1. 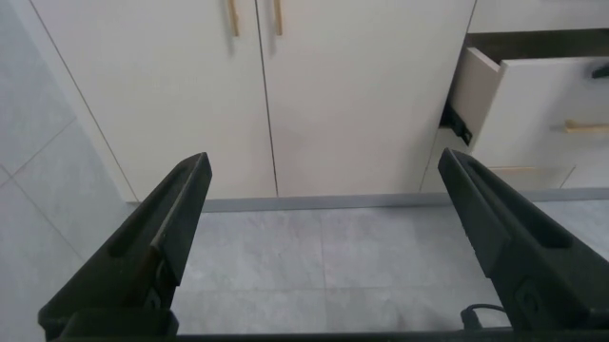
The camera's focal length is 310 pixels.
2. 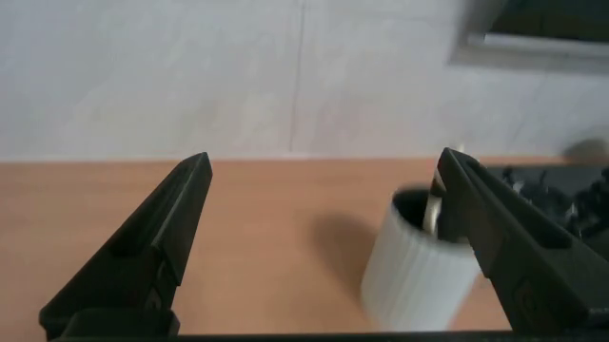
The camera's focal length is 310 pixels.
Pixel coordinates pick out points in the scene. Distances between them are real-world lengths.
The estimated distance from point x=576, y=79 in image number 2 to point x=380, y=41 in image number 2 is 0.616 meters.
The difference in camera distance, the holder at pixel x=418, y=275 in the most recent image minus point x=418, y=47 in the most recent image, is -0.429 meters.
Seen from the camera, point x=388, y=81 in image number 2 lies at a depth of 0.876 meters.
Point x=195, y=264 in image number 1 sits 0.860 meters from the camera.
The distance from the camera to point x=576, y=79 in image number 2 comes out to 0.903 meters.
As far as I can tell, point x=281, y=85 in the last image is 0.812 meters from the camera.
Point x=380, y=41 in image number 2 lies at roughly 0.803 meters from the camera.
